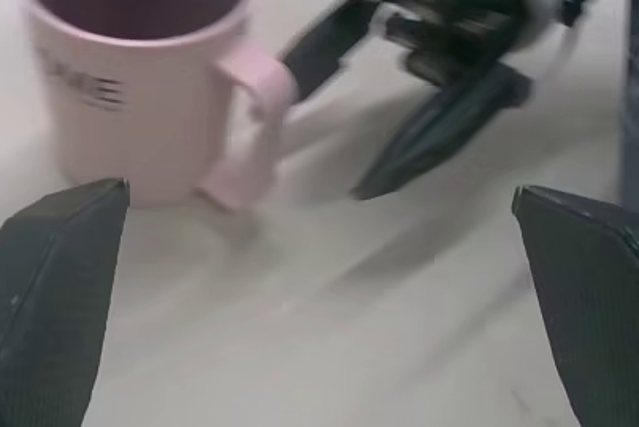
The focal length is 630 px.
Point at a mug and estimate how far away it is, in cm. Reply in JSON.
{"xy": [153, 54], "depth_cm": 20.0}
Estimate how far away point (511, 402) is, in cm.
22.2
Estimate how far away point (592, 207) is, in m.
0.084
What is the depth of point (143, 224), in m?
0.251
